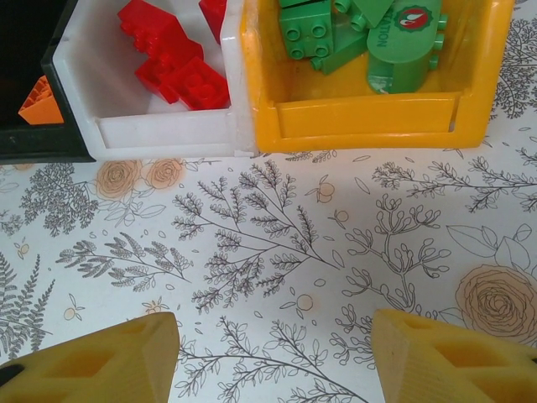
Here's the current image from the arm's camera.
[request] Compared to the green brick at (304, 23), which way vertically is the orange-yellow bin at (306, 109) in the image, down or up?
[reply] down
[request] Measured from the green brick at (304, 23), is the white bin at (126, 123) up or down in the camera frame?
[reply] down
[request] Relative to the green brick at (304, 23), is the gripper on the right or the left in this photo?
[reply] left
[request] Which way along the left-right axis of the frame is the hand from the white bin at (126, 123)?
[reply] right
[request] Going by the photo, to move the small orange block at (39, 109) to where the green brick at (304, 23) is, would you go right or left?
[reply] right
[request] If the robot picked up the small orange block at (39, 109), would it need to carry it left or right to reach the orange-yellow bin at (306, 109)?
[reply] right
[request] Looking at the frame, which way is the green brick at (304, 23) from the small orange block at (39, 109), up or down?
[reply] up
